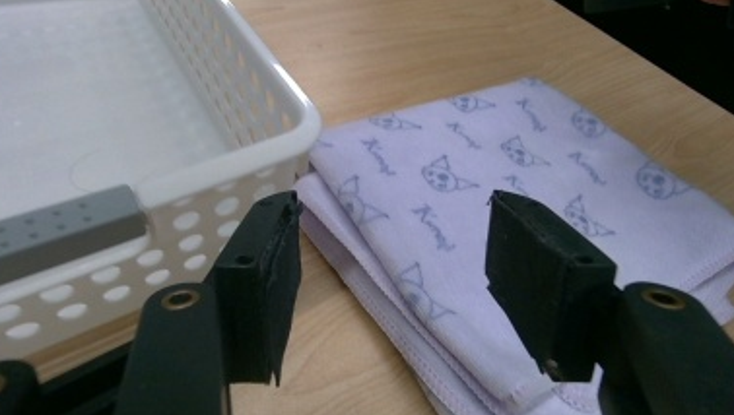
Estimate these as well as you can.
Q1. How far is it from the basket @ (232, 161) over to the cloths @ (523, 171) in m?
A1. 0.171 meters

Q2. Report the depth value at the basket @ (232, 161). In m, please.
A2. 0.128 meters

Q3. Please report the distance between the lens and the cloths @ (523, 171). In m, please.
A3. 0.240 meters

